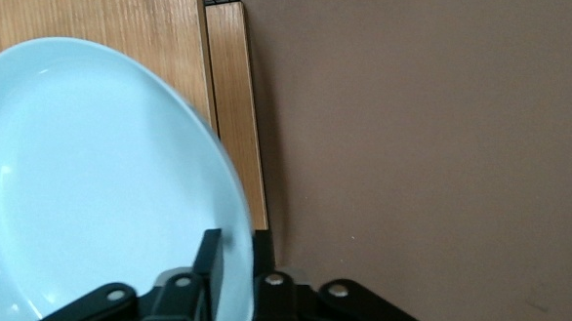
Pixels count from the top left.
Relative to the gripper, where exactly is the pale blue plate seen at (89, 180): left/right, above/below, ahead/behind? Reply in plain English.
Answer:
75 millimetres left, 23 millimetres up and 27 millimetres forward in the gripper frame.
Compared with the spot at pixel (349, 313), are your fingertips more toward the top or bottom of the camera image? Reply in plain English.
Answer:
The fingertips are closer to the top edge than the spot at pixel (349, 313).
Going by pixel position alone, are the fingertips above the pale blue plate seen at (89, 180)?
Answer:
No.
